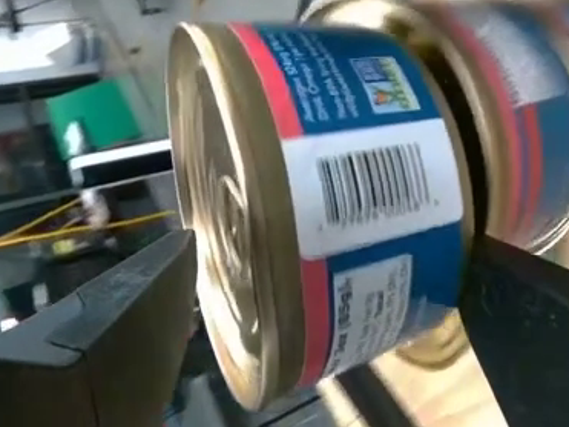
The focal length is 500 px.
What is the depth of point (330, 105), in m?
0.09
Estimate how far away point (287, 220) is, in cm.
8.0
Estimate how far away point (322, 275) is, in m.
0.08
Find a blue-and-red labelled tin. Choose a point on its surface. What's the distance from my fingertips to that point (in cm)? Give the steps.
Where the fingertips would meet: at (330, 247), depth ~ 10.9 cm
Blue-and-red labelled tin: at (381, 194), depth ~ 8.5 cm
Forward = object depth - fingertip depth = 8.5 - 10.9 = -2.4 cm
Right of the fingertips ~ 0.6 cm
Down from the fingertips ~ -1.3 cm
Distance = sqrt(forward**2 + right**2 + down**2) = sqrt((-2.4)**2 + 0.6**2 + (-1.3)**2) = 2.8 cm
